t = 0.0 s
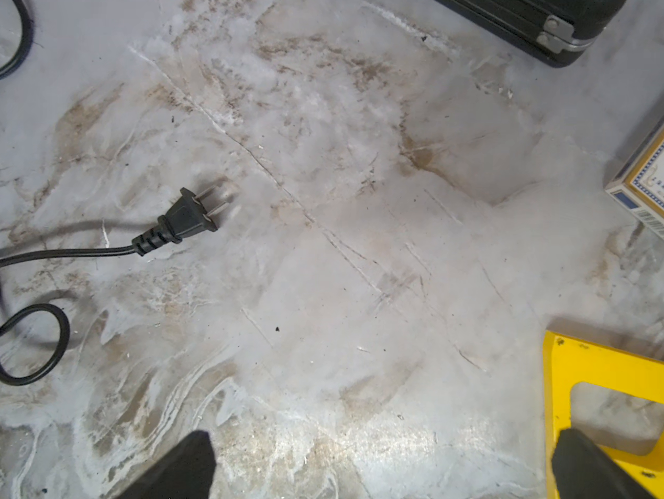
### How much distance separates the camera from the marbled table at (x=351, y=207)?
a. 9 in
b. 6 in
a

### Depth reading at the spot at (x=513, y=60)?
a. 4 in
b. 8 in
b

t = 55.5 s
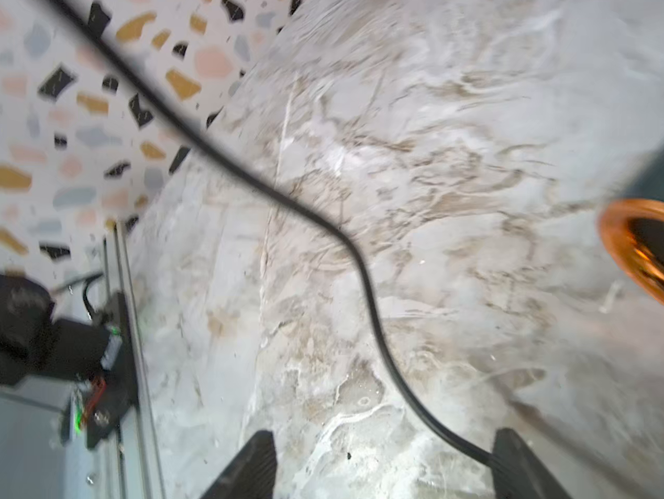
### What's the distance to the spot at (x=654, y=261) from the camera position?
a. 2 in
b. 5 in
b

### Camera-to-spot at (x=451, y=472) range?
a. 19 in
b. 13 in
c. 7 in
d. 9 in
c

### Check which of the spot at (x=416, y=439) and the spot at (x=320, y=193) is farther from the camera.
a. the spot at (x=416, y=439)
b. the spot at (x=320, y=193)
b

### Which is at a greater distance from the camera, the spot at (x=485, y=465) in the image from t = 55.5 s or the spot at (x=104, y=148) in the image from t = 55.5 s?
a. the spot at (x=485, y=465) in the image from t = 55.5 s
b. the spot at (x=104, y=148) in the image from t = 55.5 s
b

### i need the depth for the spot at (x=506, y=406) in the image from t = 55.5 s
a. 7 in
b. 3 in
a

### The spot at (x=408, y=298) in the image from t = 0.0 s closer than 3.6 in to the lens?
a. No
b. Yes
a

